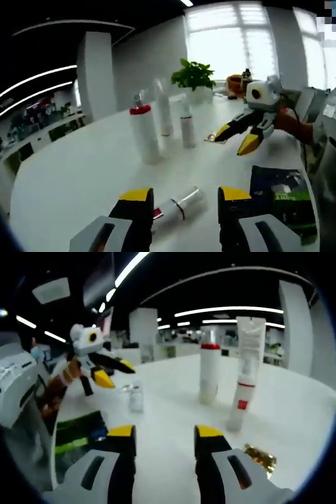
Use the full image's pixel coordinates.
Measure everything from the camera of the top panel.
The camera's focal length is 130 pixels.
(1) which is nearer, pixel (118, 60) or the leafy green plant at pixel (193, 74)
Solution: leafy green plant at pixel (193, 74)
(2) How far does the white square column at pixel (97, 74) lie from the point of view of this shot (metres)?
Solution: 2.35
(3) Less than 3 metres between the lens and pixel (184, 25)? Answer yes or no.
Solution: Yes.
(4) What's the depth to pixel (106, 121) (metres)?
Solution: 0.85
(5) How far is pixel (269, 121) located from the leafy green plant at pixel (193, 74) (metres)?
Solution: 0.87
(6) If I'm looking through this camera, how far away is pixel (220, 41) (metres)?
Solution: 1.85
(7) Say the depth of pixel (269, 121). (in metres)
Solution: 0.19
